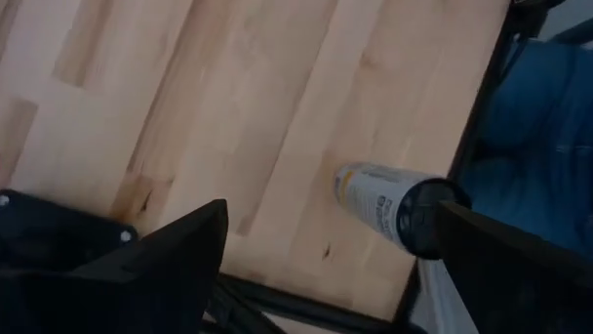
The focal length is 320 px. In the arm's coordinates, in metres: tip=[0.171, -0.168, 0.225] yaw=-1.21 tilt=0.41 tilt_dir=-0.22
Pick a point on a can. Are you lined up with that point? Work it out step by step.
Can: at (391, 196)
Where the gripper would land: (266, 177)
Error right in the image ≈ 0.070 m
Error up in the image ≈ -0.006 m
Image right, in the arm's axes = (cos(yaw), sin(yaw)) = (cos(-1.21), sin(-1.21)) = (0.353, -0.936)
Image up, in the arm's axes = (-sin(yaw), cos(yaw)) = (0.936, 0.353)
Move = error right * image right + error up * image up = 0.070 * (0.353, -0.936) + (-0.006) * (0.936, 0.353) = (0.019, -0.068) m
Target = tip + move = (0.171, -0.168) + (0.019, -0.068) = (0.190, -0.236) m
Distance to move = sqrt(0.019^2 + (-0.068)^2) = 0.071 m
Lined up (within 0.02 m)? 0.071 >= 0.02, so no
